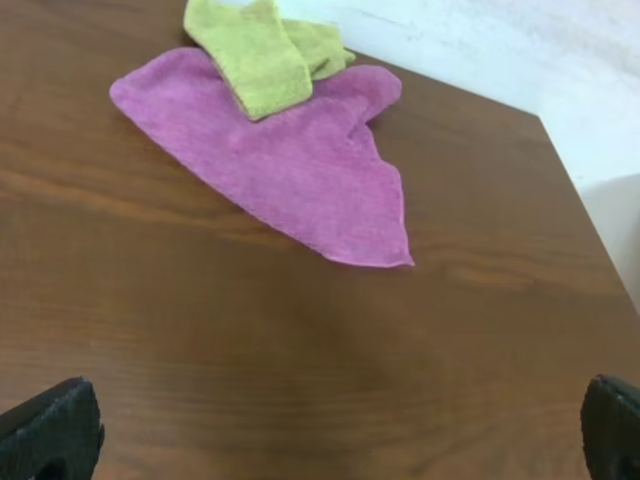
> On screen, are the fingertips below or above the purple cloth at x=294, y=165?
The fingertips appear below the purple cloth at x=294, y=165 in the picture.
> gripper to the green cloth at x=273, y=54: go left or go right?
Left for the green cloth at x=273, y=54.
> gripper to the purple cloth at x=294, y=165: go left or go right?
Left for the purple cloth at x=294, y=165.
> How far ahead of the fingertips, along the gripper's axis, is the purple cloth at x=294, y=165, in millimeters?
Around 386 mm to go.
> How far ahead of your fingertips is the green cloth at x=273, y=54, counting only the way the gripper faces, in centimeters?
44.5 cm in the pointing direction.
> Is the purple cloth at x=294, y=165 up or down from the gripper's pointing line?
Shift down.
